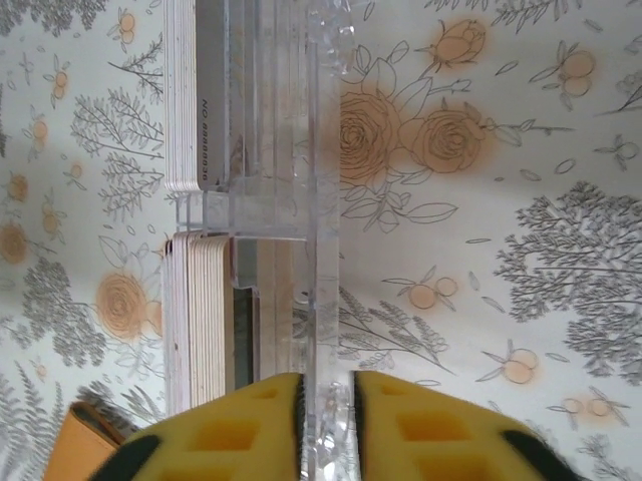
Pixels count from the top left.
What's the straight distance from point (123, 133) over to point (349, 346)?
a) 5.4 centimeters
b) 3.0 centimeters
c) 17.6 centimeters
d) 9.7 centimeters
c
What's the straight distance from point (607, 276) over to point (376, 120)?
a) 11.0 centimeters
b) 7.6 centimeters
a
What's the straight distance from point (579, 53) over to point (212, 177)?
a) 14.1 centimeters
b) 3.7 centimeters
c) 9.1 centimeters
d) 5.8 centimeters
a
does point (579, 53) exceed 20 centimeters in distance from the camera
a) Yes
b) No
b
